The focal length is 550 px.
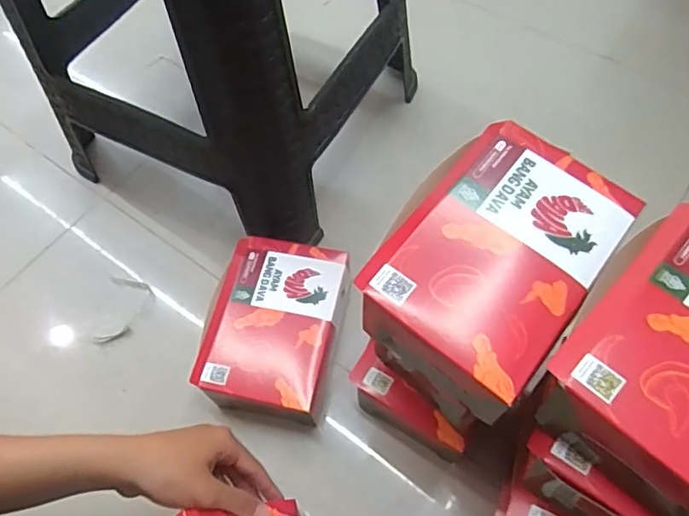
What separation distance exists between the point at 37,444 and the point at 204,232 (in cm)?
36.8

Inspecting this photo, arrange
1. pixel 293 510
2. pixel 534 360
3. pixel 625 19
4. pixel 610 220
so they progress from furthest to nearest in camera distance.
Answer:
pixel 625 19, pixel 293 510, pixel 610 220, pixel 534 360

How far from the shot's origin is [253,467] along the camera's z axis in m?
0.458

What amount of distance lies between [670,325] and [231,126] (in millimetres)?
395

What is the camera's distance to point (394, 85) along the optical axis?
2.593ft

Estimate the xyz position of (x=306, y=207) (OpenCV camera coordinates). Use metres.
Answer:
(-0.043, -0.057, 0.620)

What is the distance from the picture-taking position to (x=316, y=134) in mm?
573

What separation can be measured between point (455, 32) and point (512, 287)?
2.082 ft

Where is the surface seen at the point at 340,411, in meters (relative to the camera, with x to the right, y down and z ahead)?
(-0.004, 0.159, 0.570)

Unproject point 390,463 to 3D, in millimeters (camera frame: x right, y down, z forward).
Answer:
(46, 206, 554)

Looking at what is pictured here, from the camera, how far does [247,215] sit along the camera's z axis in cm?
60.6

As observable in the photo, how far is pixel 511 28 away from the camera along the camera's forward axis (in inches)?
32.87

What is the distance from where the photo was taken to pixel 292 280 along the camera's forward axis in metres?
0.573

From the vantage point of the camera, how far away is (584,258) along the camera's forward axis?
1.159ft

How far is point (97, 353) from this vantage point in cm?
62.1

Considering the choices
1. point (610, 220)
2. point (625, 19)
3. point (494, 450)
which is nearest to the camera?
point (610, 220)

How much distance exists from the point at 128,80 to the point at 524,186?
70.9 cm

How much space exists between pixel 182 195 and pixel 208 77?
0.936 ft

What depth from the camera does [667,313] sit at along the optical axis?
33.2 centimetres

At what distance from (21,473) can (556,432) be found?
354mm

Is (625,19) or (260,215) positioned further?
(625,19)

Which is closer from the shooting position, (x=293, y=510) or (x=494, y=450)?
(x=293, y=510)

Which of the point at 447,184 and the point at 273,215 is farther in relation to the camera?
the point at 273,215
